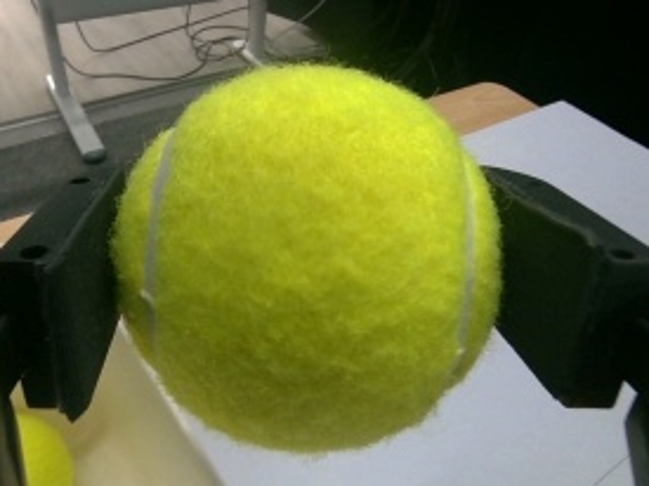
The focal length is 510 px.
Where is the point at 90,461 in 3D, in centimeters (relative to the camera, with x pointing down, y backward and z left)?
(11.9, -26.3, 12.7)

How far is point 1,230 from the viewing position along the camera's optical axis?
390 mm

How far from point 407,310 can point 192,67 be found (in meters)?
2.071

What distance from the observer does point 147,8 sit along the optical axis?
1.638 meters

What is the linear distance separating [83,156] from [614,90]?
1386mm

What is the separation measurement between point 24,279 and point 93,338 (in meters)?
0.019

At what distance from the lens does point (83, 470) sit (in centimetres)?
26.0

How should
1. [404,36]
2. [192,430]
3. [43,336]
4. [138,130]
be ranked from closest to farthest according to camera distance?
[43,336] < [192,430] < [138,130] < [404,36]

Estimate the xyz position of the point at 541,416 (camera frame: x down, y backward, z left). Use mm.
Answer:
(111, -343, -137)

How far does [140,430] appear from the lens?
0.224m

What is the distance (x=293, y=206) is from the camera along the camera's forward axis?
0.074 m

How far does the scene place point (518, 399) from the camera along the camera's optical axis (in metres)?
0.349

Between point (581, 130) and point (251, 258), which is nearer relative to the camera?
point (251, 258)

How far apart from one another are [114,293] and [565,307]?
3.12 inches

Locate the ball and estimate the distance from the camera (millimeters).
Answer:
[310, 251], 74 millimeters

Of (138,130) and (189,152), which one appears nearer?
(189,152)

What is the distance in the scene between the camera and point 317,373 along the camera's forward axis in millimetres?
76

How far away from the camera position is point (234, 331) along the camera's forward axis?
0.075 m
